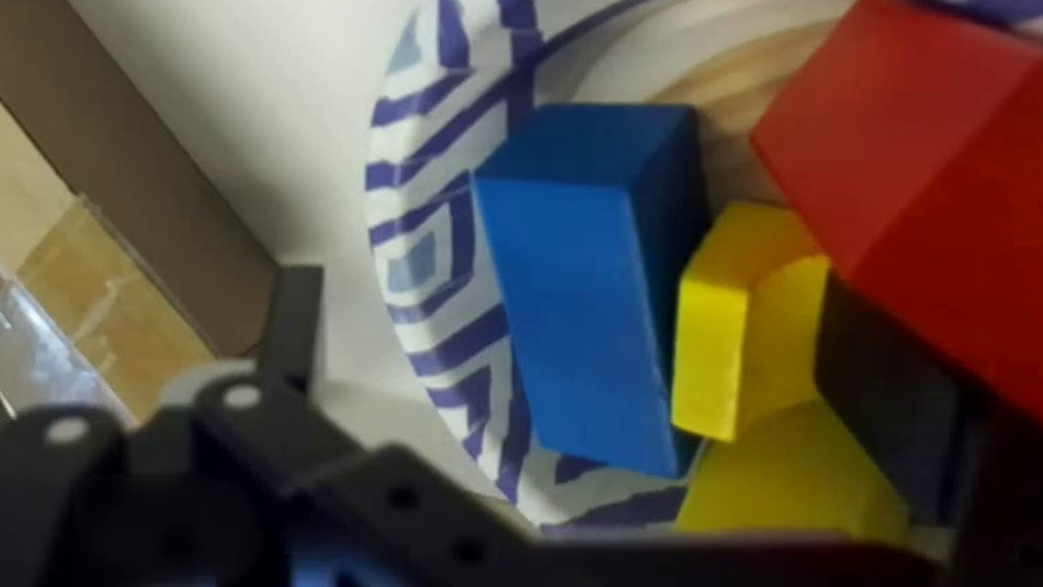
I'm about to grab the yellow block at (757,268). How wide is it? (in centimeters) Approximately 2.2 centimeters.
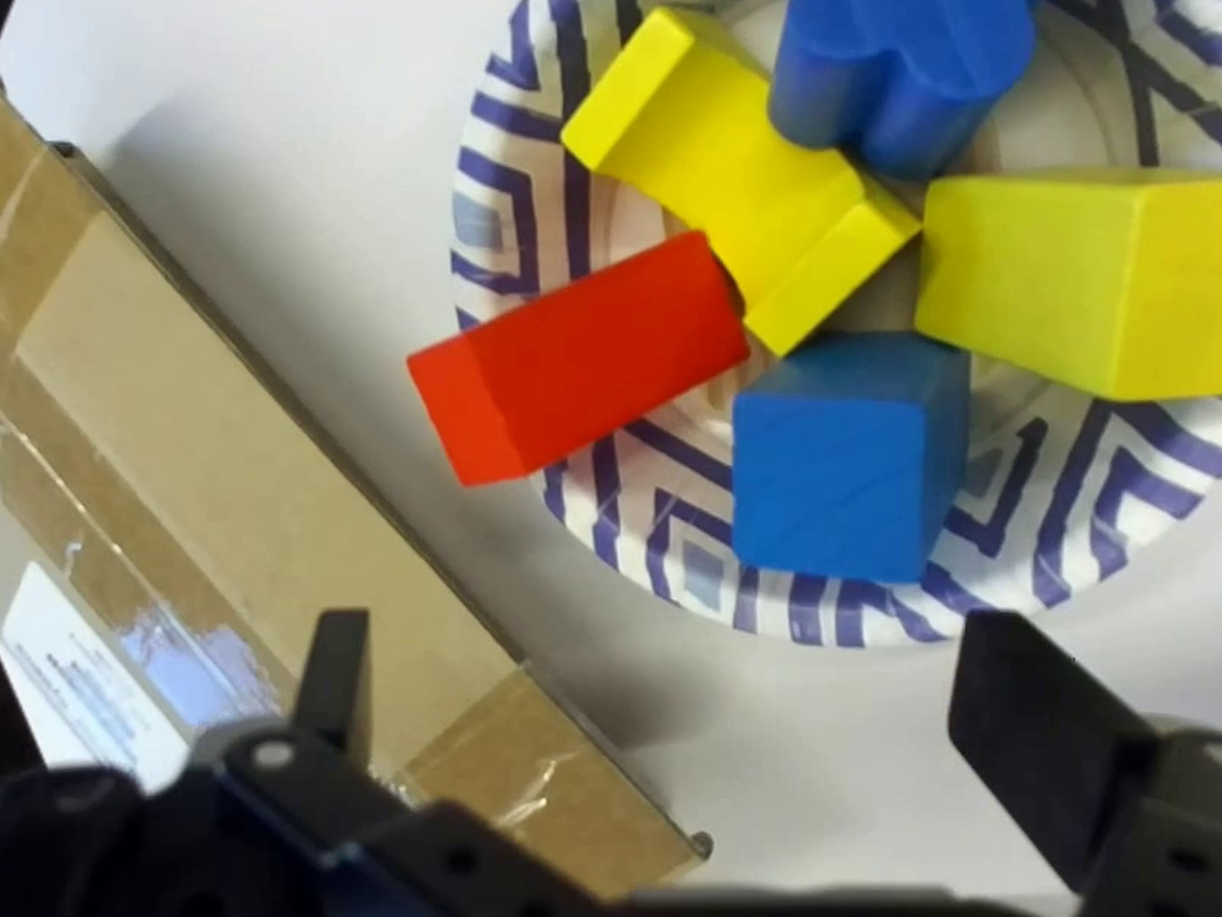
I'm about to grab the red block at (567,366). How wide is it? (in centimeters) Approximately 2.8 centimeters.
